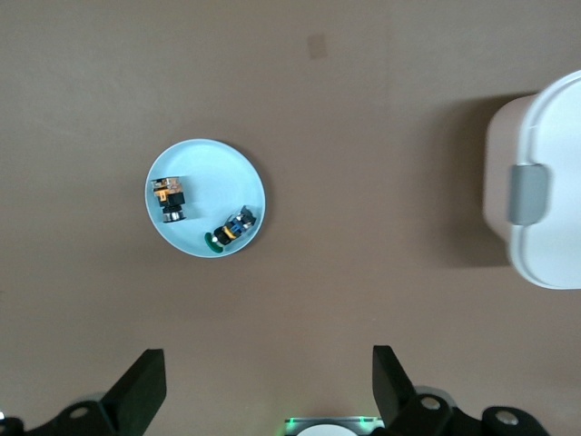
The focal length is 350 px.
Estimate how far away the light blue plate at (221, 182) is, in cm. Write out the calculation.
True size ≈ 18.5 cm
Edge pixels: (161, 154), (248, 241)
Apparent size = √((248 - 161)² + (241 - 154)²) = 123 px
Distance = focal length · true size / apparent size = 350 · 18.5 / 123 = 52.6 cm
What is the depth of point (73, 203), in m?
0.570
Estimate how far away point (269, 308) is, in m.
0.603
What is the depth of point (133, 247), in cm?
58.6
